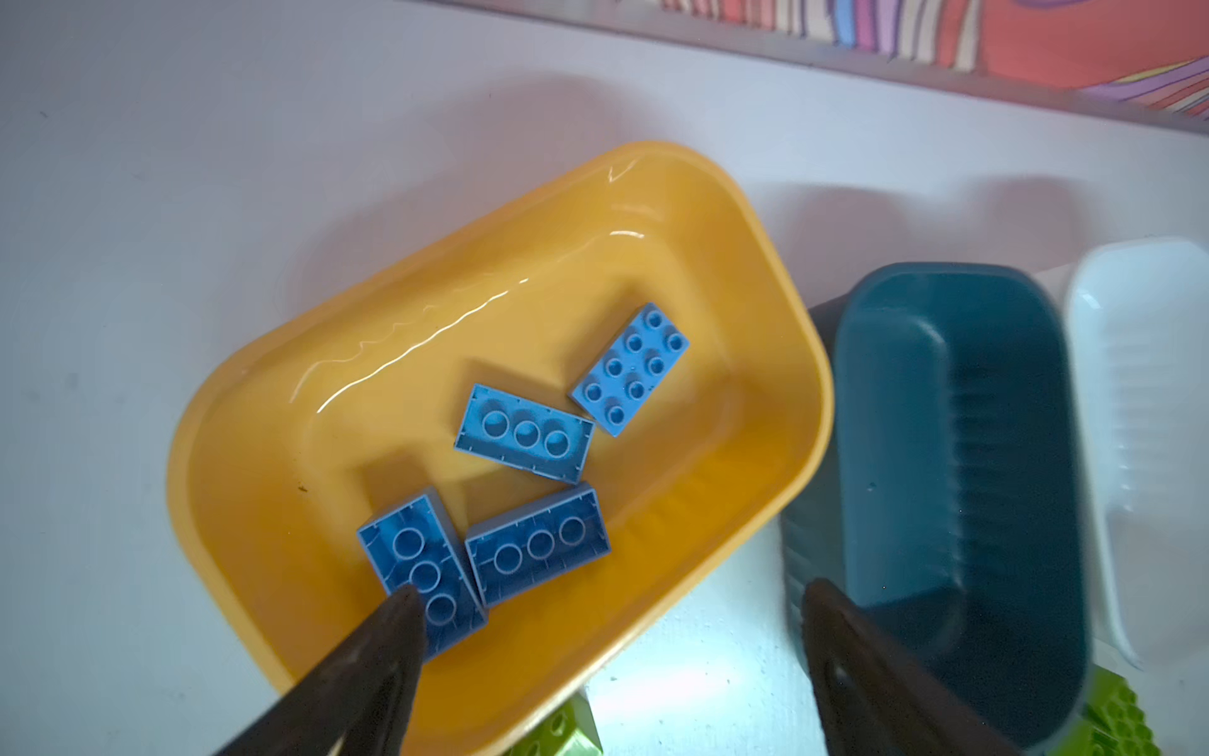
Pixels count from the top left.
Q1. is the blue brick at column 531, row 544 thinner than 2.7in across
A1. Yes

Q2. Give me the range from the camera to the teal-blue container at column 946, row 547.
A2. Approx. 11.5in

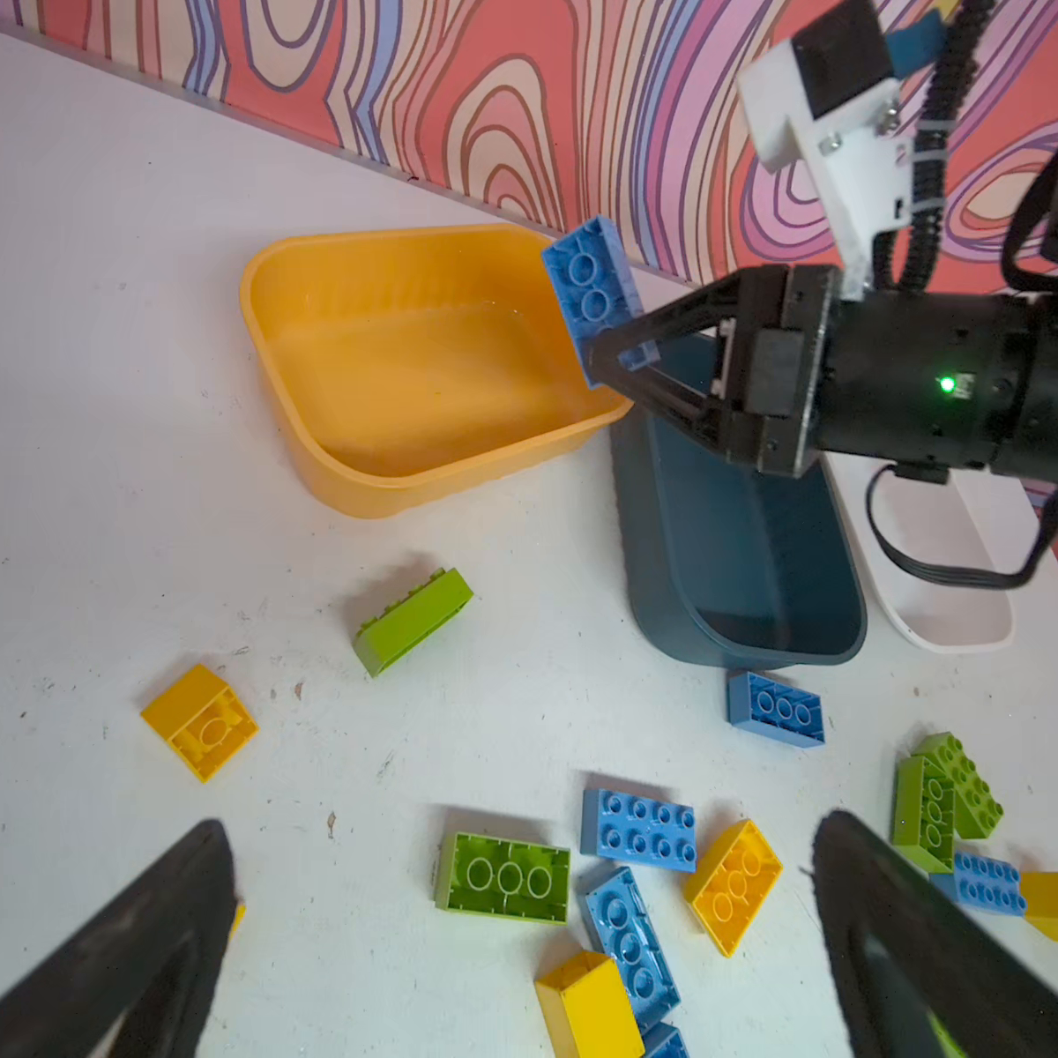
Q3. is the yellow lego at column 726, row 890 thinner than 0.9in across
A3. No

Q4. Give me the range from the camera to the blue lego at column 772, row 711.
A4. Approx. 15.9in

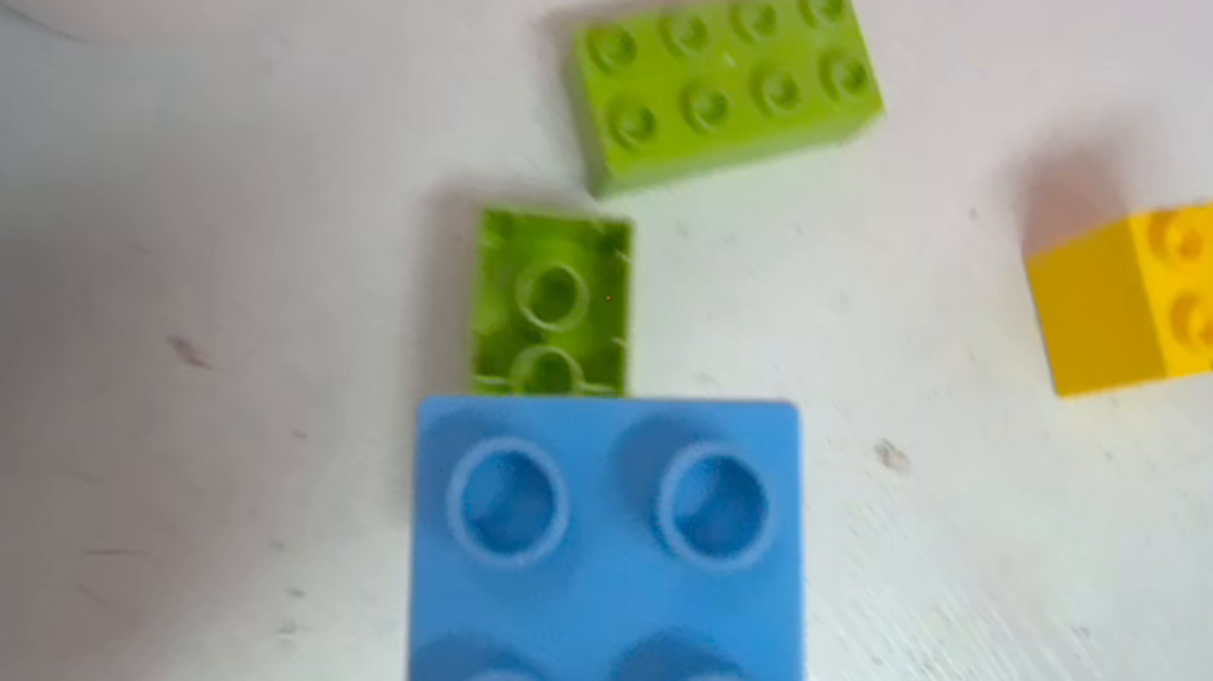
Q5. is the green brick at column 713, row 83 thinner than 0.6in across
A5. No

Q6. Give me the range from the camera to the green brick at column 713, row 83.
A6. Approx. 9.0in

